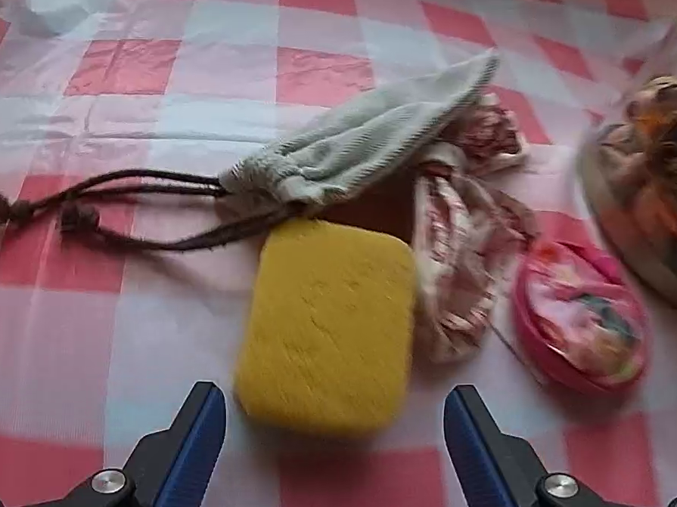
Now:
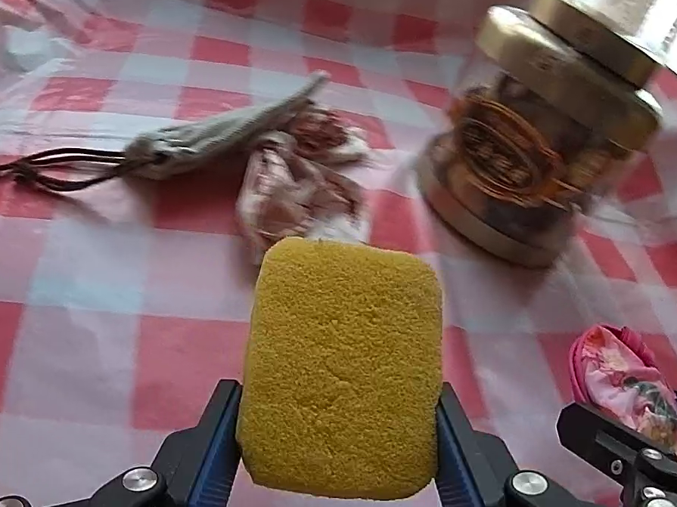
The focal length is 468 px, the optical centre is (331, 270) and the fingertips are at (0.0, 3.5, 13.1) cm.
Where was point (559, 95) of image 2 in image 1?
out of view
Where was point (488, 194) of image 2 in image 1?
out of view
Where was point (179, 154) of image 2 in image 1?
[322, 198]
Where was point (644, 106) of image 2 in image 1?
out of view
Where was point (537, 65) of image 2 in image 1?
out of view
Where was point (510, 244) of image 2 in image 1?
out of view
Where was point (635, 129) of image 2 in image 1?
out of view
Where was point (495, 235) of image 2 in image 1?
[672, 279]
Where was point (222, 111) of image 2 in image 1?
[338, 90]
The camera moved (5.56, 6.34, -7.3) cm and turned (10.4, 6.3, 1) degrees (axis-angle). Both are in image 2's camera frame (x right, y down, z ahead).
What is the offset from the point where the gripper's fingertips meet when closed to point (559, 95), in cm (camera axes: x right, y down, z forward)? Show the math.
In image 1: out of view, so can't triangulate
Depth ~ 22.1 cm
Right of the camera ~ 12.4 cm
Down from the camera ~ -9.6 cm
From the fingertips = (right, down, depth) - fingertips = (12.4, -9.6, 22.1) - (0.0, 3.5, 13.1) = (12.4, -13.1, 9.0) cm
Between the fingers? no
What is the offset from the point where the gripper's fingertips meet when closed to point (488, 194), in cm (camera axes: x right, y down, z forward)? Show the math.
In image 1: out of view, so can't triangulate
Depth ~ 27.6 cm
Right of the camera ~ 9.7 cm
Down from the camera ~ -4.7 cm
From the fingertips = (right, down, depth) - fingertips = (9.7, -4.7, 27.6) - (0.0, 3.5, 13.1) = (9.7, -8.2, 14.5) cm
Between the fingers? no
